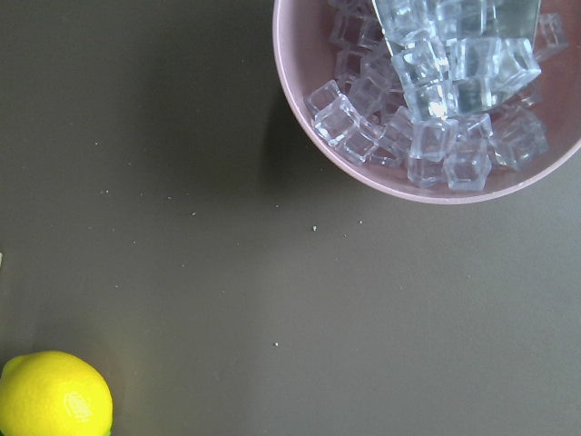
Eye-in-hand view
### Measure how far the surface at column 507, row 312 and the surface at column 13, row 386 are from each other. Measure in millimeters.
roughly 375 millimeters

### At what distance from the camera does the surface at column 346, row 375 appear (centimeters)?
roughly 34.5 centimeters

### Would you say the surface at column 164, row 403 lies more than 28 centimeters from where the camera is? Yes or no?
yes

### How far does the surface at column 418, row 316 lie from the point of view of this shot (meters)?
roughly 0.340 meters

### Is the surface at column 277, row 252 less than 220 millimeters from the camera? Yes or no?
no

